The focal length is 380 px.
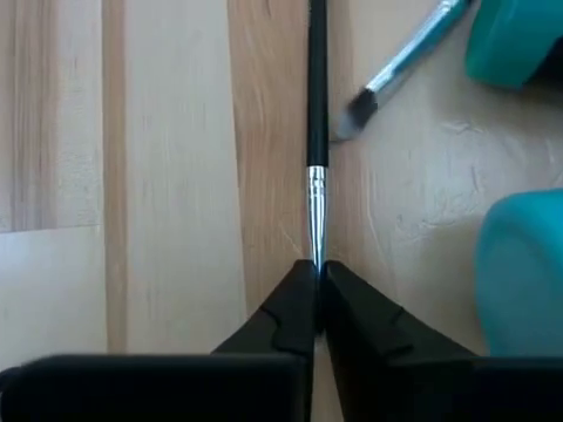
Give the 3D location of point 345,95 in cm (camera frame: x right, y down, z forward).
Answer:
(1.7, -3.0, 9.9)

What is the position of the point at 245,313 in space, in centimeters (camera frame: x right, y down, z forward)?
(-0.9, 2.6, 9.6)

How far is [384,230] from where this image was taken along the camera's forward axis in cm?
9.5

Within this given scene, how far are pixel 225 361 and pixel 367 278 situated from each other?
0.216 ft

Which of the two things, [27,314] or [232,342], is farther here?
[27,314]

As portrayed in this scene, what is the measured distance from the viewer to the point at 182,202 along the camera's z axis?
0.327 ft

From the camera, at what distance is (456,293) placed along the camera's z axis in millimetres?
93

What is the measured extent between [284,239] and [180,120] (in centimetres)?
4.2

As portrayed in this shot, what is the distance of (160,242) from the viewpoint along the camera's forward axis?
9.9 centimetres

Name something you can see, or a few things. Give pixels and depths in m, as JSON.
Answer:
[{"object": "dark handle", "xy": [317, 81], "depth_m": 0.100}]

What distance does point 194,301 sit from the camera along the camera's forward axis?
0.320 ft

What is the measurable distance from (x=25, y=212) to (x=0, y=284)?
0.020 meters

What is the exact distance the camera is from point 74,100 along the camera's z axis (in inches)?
4.09

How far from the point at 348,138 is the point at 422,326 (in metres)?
0.050

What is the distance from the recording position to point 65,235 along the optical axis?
0.332ft

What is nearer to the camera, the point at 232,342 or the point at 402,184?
the point at 232,342

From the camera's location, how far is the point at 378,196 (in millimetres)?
96
